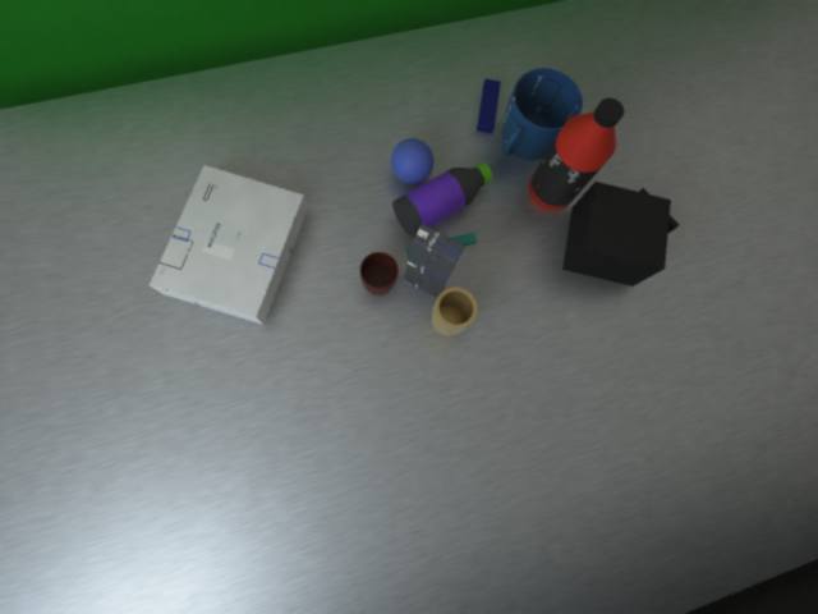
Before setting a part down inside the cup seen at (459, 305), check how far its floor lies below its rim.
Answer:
Approx. 5.9 centimeters
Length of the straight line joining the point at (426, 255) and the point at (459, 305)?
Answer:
Approx. 12.3 centimeters
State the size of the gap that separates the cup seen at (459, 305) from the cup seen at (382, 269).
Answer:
Approx. 5.9 centimeters
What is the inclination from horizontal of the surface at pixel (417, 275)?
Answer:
Approx. 90°
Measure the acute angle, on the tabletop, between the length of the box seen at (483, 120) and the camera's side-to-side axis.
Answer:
Approx. 80°
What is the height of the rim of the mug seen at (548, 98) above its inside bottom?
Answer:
Approx. 8.4 centimeters
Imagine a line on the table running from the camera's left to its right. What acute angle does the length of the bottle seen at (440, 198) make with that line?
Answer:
Approx. 33°
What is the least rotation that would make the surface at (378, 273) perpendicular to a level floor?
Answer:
Approx. 90°
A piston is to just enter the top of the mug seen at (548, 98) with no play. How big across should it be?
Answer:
Approx. 9.3 centimeters
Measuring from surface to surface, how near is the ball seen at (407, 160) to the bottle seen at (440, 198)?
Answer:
Approx. 0.8 centimeters
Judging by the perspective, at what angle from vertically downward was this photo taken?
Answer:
Approx. 15°
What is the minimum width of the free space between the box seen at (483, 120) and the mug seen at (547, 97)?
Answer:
Approx. 1.1 centimeters
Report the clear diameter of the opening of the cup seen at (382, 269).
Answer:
Approx. 4.7 centimeters
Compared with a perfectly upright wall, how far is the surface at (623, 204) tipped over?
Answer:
Approx. 90°
